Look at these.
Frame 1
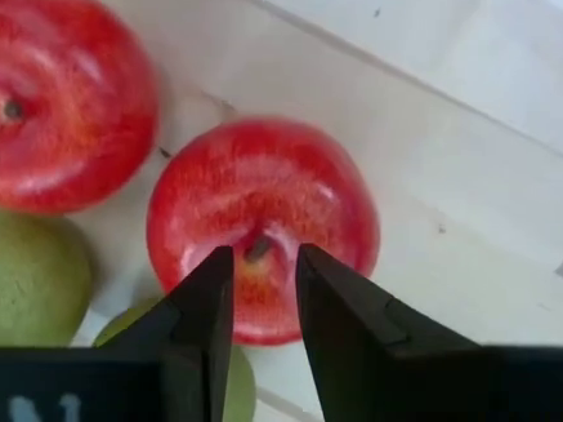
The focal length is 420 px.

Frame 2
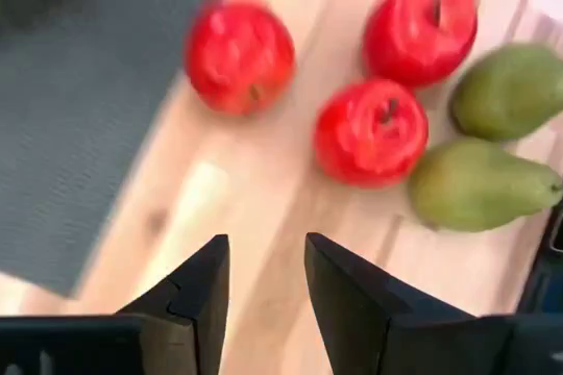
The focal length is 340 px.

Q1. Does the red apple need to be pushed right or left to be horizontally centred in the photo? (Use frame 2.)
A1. left

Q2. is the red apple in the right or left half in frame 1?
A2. left

